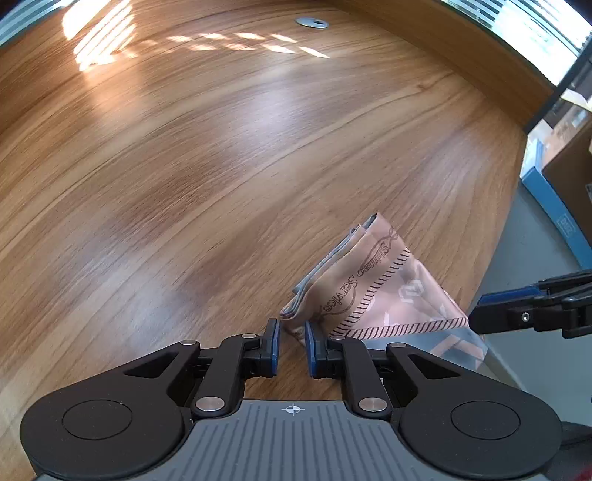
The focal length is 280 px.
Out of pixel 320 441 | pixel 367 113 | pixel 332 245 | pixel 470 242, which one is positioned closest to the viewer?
pixel 320 441

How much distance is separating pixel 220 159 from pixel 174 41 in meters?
0.31

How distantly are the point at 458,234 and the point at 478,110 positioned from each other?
0.32m

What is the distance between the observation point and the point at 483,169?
0.28 m

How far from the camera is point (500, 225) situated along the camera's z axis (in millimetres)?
250

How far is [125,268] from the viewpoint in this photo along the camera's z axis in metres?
0.18

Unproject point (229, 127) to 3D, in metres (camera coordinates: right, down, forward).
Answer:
(-0.062, -0.125, 0.244)

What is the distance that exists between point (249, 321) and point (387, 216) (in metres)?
0.14

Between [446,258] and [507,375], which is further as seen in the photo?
[507,375]

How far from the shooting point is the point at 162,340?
162 millimetres

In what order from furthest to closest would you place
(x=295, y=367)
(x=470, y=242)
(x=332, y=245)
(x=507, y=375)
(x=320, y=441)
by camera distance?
(x=507, y=375)
(x=470, y=242)
(x=332, y=245)
(x=295, y=367)
(x=320, y=441)

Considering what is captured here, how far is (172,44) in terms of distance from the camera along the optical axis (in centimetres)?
31.4

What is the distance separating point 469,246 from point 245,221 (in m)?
0.21

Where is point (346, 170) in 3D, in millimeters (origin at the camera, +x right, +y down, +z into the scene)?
(48, -77, 240)

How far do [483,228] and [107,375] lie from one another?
0.32m

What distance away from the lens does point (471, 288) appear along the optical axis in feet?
0.69

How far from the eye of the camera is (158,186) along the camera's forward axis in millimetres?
207

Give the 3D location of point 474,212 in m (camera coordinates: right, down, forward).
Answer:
(0.195, -0.047, 0.249)

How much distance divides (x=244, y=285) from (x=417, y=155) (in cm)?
22.9

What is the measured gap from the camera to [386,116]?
0.943 ft

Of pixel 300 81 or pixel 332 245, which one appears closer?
pixel 332 245

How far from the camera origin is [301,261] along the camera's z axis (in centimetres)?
19.8

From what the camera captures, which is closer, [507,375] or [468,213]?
[468,213]
